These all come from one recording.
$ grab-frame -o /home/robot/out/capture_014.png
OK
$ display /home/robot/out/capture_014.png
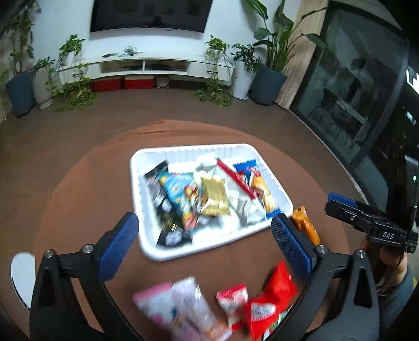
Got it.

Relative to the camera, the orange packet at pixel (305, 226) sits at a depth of 0.260m.
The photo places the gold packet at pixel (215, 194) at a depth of 0.251m.
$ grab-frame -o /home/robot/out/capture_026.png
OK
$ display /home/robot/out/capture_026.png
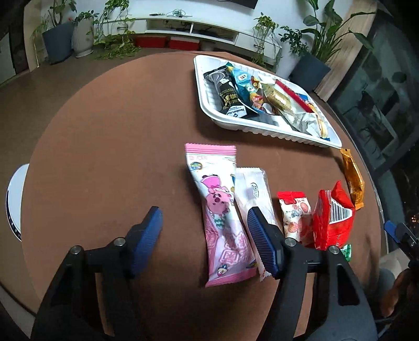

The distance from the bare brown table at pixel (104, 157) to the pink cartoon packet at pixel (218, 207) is 0.127m.
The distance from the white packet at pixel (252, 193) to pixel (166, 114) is 0.145m.
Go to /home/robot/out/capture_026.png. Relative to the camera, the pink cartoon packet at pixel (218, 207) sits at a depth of 0.122m.
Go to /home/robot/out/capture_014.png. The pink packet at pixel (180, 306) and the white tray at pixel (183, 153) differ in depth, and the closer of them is the pink packet.
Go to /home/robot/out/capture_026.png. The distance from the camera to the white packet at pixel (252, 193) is 0.149m.
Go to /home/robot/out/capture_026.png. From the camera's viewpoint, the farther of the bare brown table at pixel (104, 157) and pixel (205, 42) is pixel (205, 42).
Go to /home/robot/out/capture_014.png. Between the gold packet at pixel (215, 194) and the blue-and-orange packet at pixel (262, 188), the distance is 0.099m.
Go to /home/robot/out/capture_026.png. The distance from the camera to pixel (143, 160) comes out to 0.160m.
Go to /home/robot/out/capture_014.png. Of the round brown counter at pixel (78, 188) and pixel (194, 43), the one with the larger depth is pixel (194, 43).
